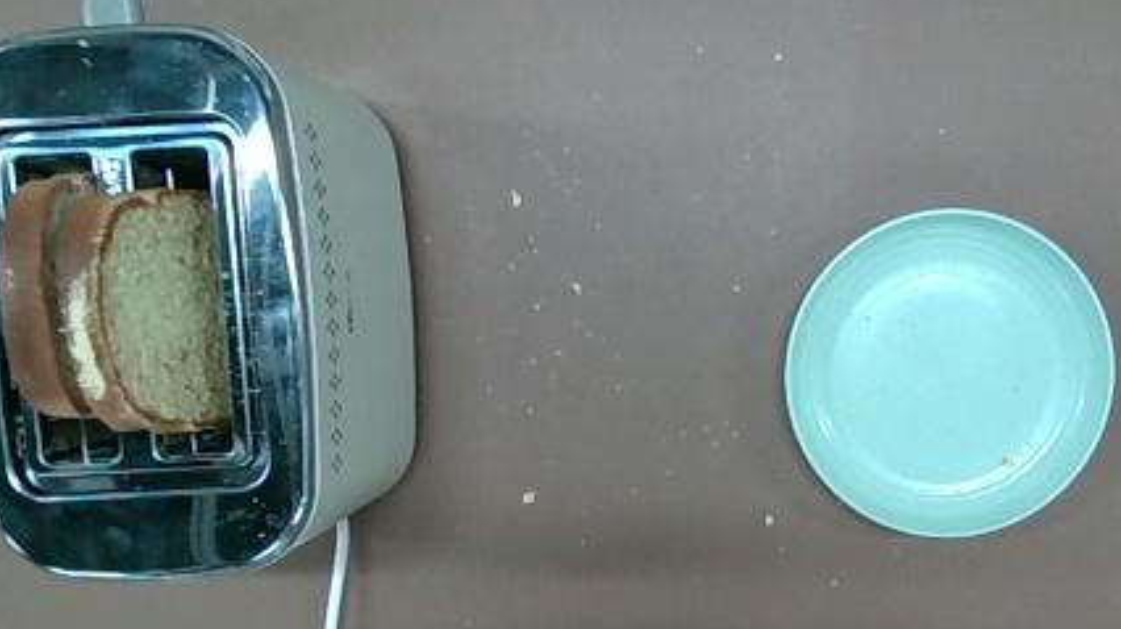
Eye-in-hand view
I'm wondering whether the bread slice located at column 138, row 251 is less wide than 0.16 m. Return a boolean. True
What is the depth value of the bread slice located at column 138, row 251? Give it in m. 0.427
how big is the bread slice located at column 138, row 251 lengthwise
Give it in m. 0.100
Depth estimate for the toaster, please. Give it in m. 0.442
